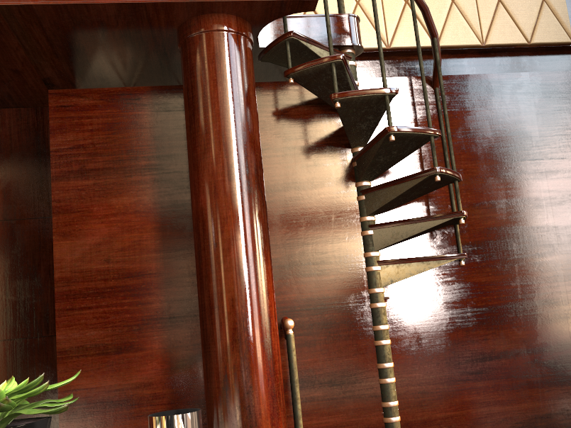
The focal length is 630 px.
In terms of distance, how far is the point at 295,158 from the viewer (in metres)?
2.94

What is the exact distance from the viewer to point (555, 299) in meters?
2.97

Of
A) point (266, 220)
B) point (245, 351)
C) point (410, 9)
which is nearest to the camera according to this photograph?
point (245, 351)

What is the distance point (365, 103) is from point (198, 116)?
0.70 meters

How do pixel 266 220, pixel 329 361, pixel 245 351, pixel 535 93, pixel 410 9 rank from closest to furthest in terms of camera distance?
pixel 245 351 → pixel 266 220 → pixel 329 361 → pixel 535 93 → pixel 410 9

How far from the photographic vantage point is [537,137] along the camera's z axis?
10.3ft

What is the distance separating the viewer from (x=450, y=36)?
381cm

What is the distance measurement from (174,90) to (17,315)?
139 centimetres

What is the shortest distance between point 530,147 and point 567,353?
101 cm

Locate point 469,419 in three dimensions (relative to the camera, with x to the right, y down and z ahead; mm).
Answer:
(825, 922, 2805)

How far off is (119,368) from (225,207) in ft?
2.77

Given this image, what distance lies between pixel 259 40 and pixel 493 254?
1.50 meters

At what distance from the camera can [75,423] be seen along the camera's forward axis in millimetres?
2596

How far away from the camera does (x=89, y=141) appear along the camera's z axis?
112 inches

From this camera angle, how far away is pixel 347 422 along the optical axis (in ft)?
8.97

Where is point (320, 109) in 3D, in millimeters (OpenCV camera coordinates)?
(166, -500, 3007)

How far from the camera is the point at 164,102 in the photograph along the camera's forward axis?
2.92 m

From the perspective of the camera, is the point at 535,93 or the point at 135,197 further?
the point at 535,93

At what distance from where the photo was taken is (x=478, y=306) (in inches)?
115

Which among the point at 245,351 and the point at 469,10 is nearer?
the point at 245,351

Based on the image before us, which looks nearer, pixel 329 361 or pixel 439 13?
pixel 329 361

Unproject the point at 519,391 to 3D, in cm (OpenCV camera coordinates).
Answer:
(107, 81, 286)

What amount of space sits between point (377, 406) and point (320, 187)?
1018mm
